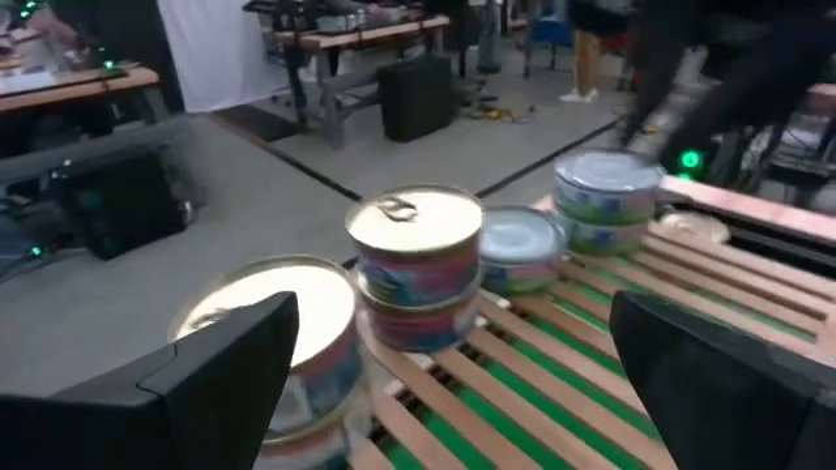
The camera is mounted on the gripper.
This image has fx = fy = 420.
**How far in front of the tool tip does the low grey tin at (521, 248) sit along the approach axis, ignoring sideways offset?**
For the fingertips to be even with the low grey tin, the arm must advance 8.0 in.

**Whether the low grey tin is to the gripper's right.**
yep

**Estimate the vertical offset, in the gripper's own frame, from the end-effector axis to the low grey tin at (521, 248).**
In the gripper's frame, the vertical correction needed to align with the low grey tin at (521, 248) is 2.4 in down.

